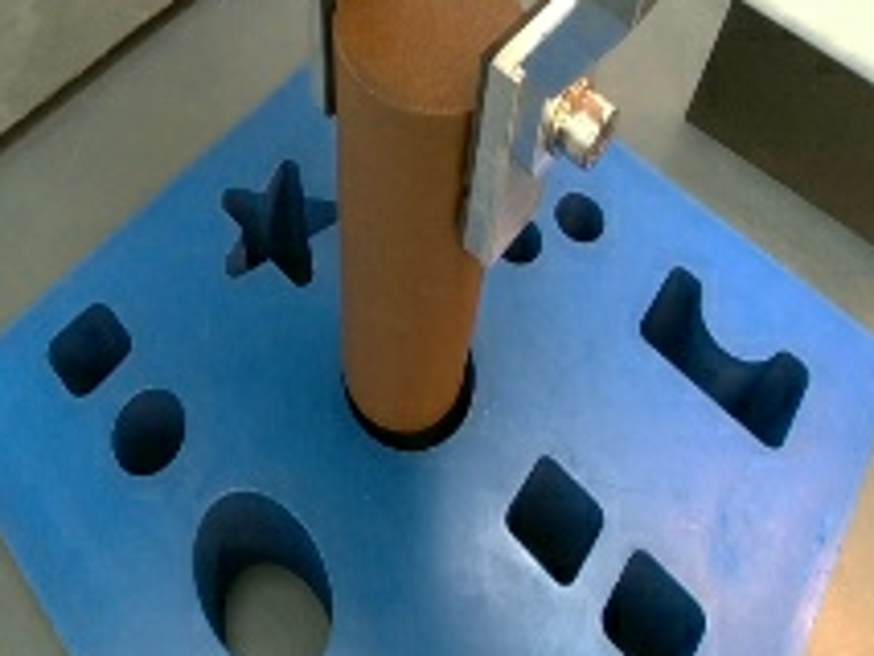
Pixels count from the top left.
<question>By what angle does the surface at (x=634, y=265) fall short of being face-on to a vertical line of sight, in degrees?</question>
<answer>0</answer>
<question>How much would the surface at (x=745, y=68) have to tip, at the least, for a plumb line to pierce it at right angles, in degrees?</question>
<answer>88</answer>
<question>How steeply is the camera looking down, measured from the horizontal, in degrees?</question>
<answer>57</answer>
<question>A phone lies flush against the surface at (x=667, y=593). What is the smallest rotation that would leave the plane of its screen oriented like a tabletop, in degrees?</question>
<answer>87</answer>
